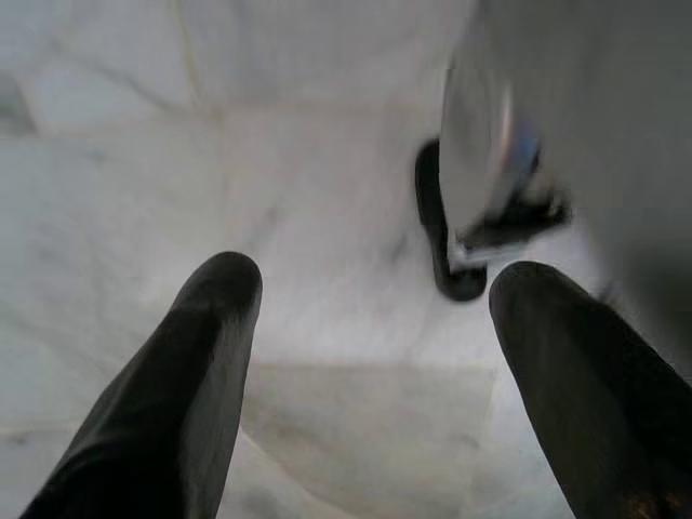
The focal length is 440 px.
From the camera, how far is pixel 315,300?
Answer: 565 mm.
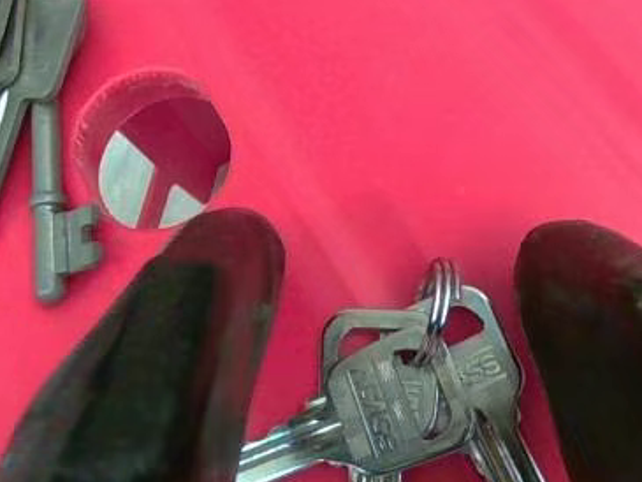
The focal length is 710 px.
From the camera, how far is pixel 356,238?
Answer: 114 mm.
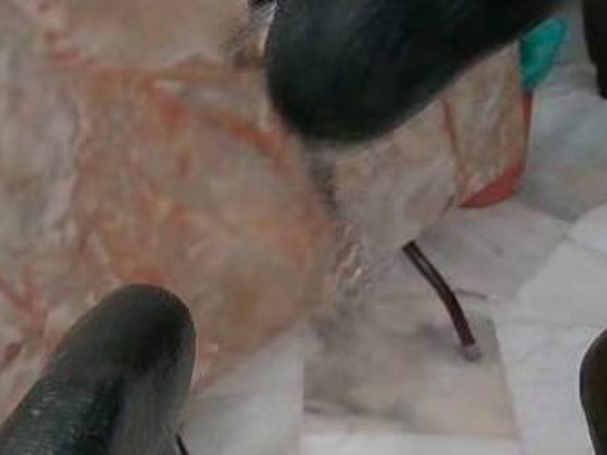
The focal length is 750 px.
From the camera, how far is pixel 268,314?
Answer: 893 mm.
